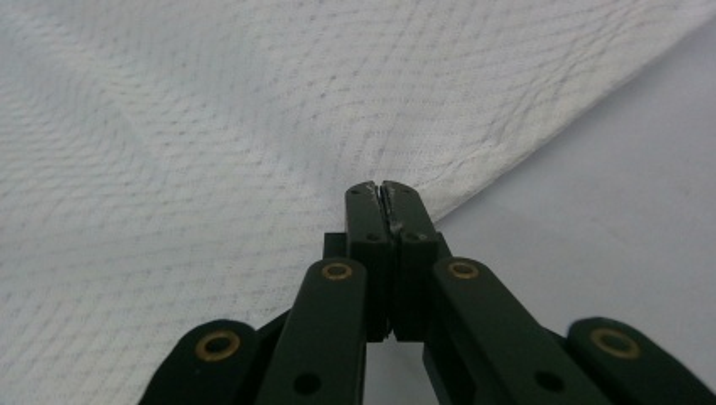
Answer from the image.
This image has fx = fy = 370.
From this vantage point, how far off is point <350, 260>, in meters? 0.07 metres.
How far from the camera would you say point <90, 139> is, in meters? 0.16 metres.
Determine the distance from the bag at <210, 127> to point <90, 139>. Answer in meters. 0.06 metres.
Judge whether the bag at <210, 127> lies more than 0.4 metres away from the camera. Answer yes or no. No.
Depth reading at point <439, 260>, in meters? 0.07 metres.
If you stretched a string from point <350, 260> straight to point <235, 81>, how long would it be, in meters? 0.11 metres.
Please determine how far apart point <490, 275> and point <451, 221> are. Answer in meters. 0.03 metres.
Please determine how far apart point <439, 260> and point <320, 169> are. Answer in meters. 0.06 metres.
